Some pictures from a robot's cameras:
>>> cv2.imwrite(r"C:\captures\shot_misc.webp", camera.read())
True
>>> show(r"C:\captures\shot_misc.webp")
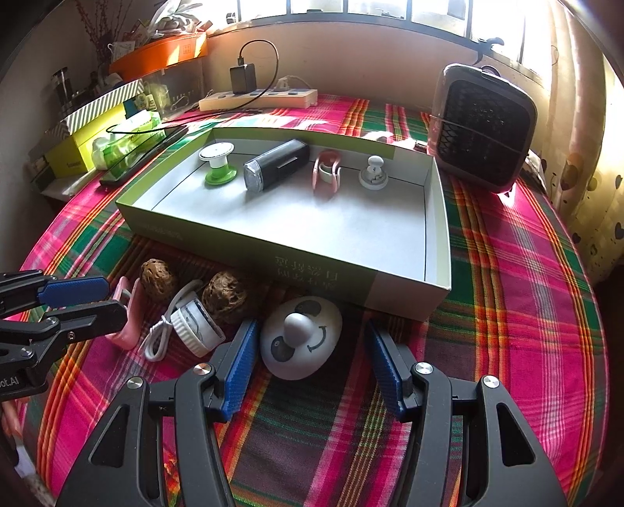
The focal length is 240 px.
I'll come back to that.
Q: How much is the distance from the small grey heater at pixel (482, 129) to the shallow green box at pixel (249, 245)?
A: The distance is about 239 mm.
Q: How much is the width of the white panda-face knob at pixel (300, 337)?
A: Roughly 13 mm.
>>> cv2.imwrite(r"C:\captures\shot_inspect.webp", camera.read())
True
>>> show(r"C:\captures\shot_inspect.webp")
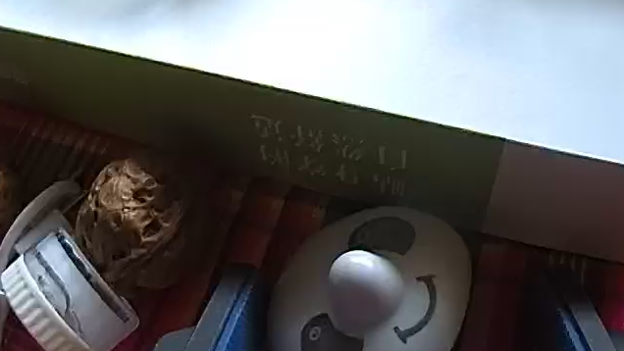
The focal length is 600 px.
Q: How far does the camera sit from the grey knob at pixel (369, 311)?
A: 99 mm, roughly.
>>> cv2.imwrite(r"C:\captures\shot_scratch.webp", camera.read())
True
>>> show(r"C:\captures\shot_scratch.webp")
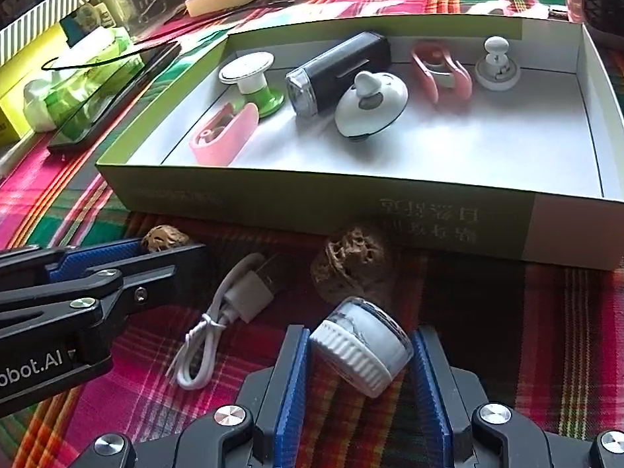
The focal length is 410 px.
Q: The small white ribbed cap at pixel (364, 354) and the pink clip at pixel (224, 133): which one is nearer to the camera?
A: The small white ribbed cap sits closer.
